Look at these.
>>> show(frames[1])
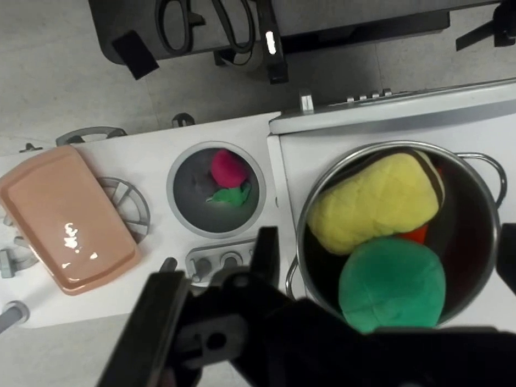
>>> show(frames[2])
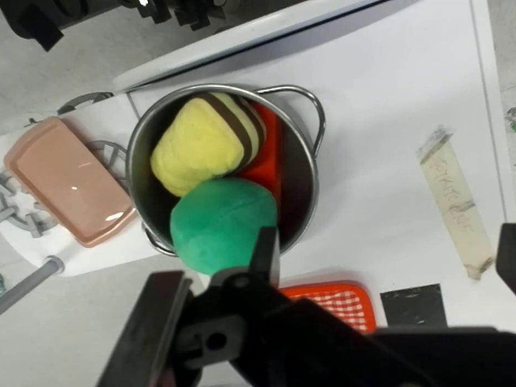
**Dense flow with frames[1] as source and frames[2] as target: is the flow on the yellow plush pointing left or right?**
Left.

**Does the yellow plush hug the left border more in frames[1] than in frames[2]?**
No.

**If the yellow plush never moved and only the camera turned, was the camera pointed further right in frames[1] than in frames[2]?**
No.

